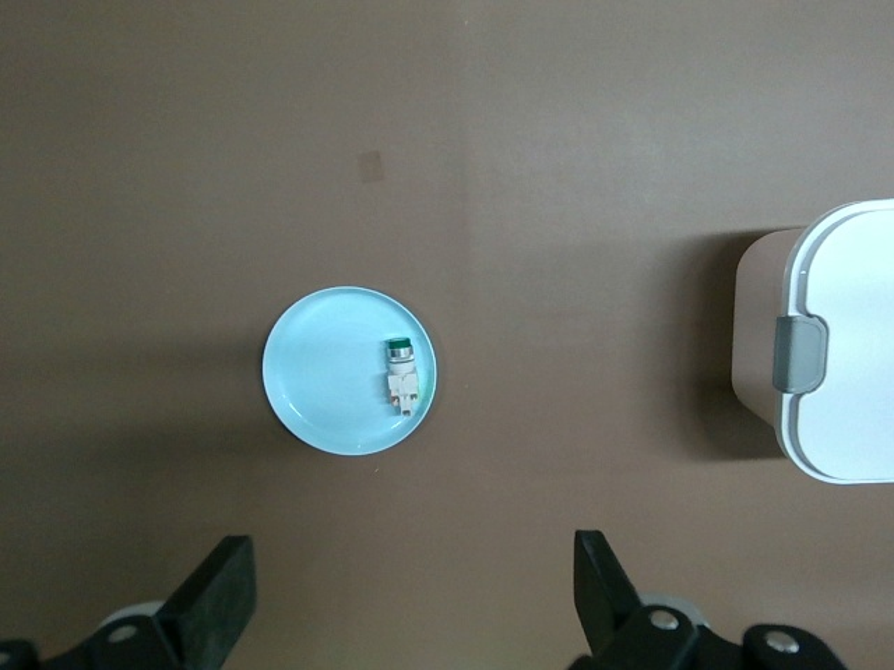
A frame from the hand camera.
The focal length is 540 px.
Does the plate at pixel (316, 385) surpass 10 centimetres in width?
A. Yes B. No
A
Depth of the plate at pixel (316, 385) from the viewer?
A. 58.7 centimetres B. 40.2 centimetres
A
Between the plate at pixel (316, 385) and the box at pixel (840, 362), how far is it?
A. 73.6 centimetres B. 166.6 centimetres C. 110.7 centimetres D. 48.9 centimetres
D
